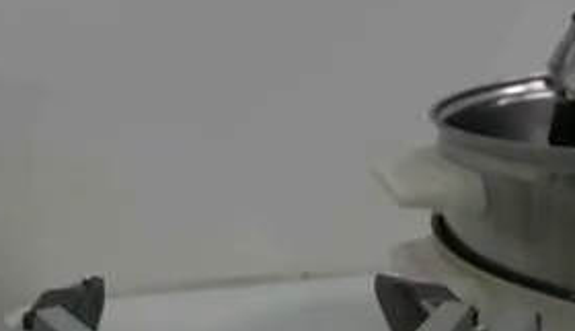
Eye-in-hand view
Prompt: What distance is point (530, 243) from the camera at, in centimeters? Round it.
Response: 34 cm

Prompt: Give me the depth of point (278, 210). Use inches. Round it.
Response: 29 in

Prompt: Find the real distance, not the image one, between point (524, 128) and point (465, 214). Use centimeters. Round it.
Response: 16 cm

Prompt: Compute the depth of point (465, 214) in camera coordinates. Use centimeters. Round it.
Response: 38 cm

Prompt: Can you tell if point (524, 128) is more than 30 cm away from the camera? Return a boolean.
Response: True

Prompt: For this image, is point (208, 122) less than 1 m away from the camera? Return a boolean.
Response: True

